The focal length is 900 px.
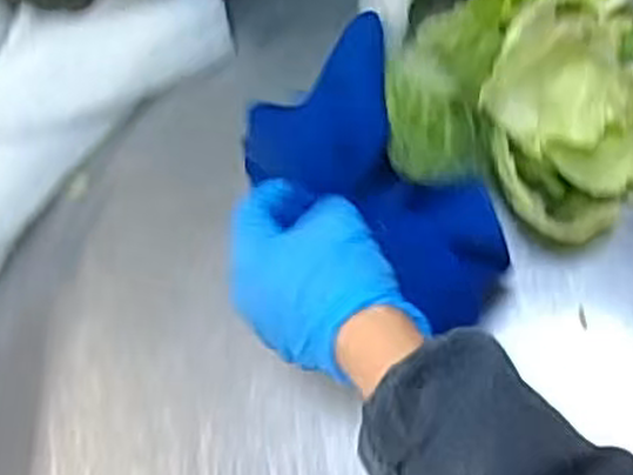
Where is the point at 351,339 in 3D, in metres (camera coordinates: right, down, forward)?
(0.019, 0.049, 0.439)

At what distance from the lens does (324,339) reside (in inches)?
18.24

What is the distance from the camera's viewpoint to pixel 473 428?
0.381 metres

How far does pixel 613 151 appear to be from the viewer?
1.901 feet

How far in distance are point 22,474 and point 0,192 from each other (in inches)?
7.48

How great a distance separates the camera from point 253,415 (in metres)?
0.634

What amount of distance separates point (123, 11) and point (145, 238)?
6.38 inches

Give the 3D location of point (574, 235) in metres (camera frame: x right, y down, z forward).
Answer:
(0.170, -0.001, 0.573)

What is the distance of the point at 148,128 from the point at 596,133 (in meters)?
0.323

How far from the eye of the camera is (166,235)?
2.246 feet

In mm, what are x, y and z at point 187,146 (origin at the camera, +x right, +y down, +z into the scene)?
(-85, -65, 706)

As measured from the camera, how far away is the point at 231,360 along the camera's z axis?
647 millimetres

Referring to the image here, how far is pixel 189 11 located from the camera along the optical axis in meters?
0.696

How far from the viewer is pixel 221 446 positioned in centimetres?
63.1

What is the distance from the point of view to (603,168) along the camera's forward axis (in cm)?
57.3

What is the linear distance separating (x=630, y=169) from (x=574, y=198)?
1.92 inches

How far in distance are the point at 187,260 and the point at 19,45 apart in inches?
7.44
